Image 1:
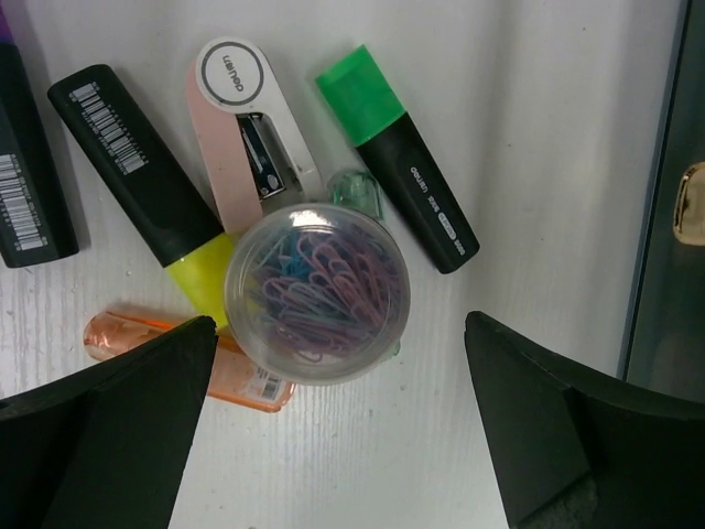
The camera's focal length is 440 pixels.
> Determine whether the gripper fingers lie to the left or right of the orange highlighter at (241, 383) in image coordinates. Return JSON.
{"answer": "right"}
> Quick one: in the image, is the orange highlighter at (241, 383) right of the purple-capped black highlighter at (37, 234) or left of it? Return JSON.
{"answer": "right"}
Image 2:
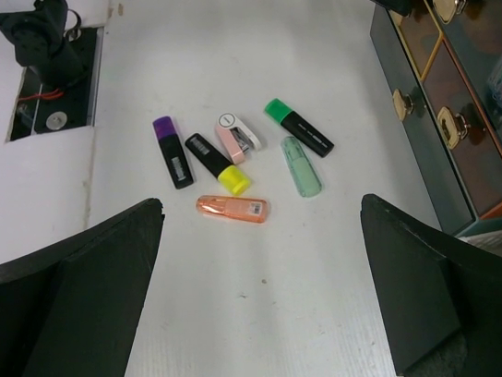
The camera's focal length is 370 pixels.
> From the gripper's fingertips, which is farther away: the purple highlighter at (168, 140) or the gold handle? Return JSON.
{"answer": "purple highlighter"}
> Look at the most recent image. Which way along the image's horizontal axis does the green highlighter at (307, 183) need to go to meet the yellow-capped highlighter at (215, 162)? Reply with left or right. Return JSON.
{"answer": "left"}
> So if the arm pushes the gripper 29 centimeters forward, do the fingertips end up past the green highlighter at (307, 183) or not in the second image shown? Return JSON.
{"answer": true}
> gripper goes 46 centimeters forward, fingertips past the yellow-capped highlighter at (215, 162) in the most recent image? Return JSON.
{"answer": true}
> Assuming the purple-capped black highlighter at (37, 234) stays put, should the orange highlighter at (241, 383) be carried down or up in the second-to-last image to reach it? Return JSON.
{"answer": "up"}
